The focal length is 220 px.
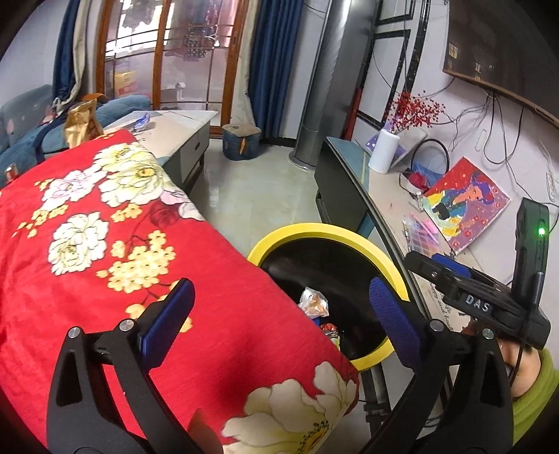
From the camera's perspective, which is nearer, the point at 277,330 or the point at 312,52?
the point at 277,330

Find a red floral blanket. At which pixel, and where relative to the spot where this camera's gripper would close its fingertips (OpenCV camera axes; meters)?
(105, 262), offset (-0.207, 0.013, 0.061)

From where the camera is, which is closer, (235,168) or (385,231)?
(385,231)

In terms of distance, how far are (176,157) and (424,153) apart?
3.825 feet

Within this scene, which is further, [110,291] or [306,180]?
[306,180]

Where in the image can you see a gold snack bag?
(82, 124)

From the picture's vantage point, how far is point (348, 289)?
43.8cm

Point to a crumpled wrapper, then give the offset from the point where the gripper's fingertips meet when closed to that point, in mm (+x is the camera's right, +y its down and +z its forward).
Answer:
[314,302], offset (81, 146, 329)

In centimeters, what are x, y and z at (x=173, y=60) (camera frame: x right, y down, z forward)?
(-111.0, -169.8, 156.6)

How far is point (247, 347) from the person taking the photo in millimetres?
161

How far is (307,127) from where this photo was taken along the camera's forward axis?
5.367ft

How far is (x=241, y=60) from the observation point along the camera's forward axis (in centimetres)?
141.7

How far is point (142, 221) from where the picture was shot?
241 millimetres

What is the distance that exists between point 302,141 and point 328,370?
1.77m

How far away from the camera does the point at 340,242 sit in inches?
16.07

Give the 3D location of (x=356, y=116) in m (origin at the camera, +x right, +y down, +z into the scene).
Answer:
(0.670, -0.915, 1.612)

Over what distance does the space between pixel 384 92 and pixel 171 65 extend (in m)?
2.06

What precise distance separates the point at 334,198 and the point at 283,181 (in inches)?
24.81

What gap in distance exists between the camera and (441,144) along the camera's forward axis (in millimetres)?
731

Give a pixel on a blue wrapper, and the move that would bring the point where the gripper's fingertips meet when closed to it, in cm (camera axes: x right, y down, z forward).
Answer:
(142, 123), offset (-72.8, -56.1, 75.5)

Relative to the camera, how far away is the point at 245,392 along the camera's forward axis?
0.13 meters
